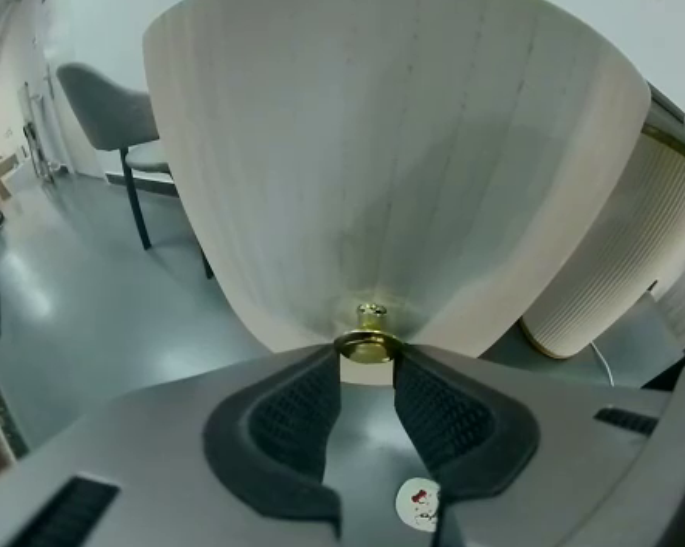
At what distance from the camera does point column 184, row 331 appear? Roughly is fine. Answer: about 736 mm
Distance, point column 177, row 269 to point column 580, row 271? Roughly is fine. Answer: about 1423 mm
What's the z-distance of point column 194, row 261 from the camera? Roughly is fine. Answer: about 943 mm
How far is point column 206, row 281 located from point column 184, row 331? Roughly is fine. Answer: about 216 mm
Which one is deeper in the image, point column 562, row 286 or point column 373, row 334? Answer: point column 562, row 286
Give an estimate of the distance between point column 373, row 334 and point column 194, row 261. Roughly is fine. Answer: about 1068 mm
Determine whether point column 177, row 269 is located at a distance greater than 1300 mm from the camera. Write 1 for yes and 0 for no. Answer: 0
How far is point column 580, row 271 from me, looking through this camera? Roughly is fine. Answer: about 460 mm
